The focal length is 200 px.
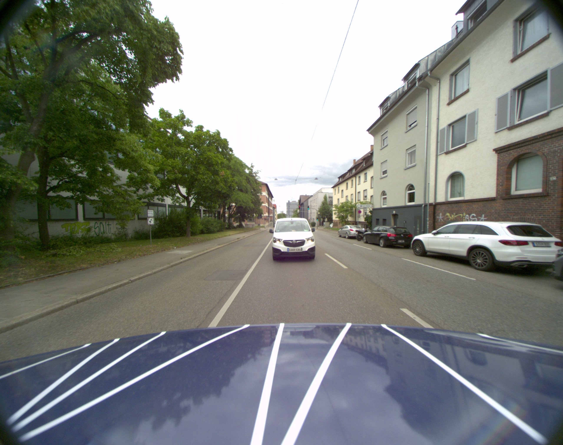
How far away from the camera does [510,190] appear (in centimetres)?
927

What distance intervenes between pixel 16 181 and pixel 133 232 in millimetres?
13141

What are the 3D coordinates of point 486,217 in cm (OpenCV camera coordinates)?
(1057, -37, 1026)

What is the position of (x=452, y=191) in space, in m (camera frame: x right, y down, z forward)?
(10.89, -2.14, 12.69)

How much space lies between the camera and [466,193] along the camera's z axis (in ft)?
37.4

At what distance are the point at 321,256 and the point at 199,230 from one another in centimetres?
1850

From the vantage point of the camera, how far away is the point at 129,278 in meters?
5.95

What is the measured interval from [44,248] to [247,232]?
24447mm

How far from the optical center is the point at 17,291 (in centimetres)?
469

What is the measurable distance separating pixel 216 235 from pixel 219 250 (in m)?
9.30

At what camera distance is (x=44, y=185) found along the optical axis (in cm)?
803

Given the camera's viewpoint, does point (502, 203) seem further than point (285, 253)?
Yes

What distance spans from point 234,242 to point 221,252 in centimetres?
511

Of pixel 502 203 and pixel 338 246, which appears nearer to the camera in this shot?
pixel 502 203

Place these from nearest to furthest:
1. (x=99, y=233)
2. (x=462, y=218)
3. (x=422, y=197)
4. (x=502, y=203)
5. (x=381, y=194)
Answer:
(x=502, y=203)
(x=462, y=218)
(x=99, y=233)
(x=422, y=197)
(x=381, y=194)

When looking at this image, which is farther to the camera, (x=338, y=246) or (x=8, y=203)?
(x=338, y=246)

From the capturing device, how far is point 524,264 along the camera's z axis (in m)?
5.57

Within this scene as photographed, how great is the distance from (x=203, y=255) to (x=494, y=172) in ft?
50.2

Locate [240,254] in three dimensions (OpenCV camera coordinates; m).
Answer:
(-2.33, 1.64, 11.06)

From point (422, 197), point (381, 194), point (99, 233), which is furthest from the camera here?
point (381, 194)

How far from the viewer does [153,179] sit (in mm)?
8890

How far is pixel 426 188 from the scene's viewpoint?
14472 millimetres

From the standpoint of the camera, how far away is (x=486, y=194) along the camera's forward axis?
10268 mm
